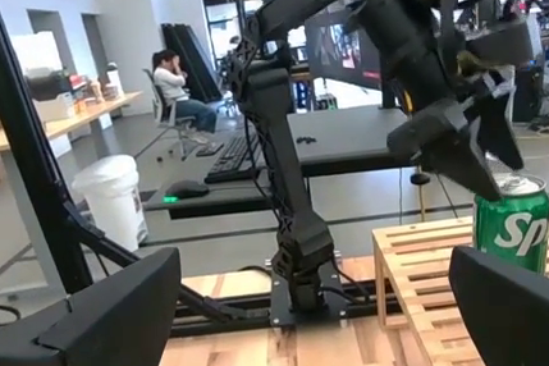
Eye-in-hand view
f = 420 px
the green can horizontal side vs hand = right
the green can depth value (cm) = 38
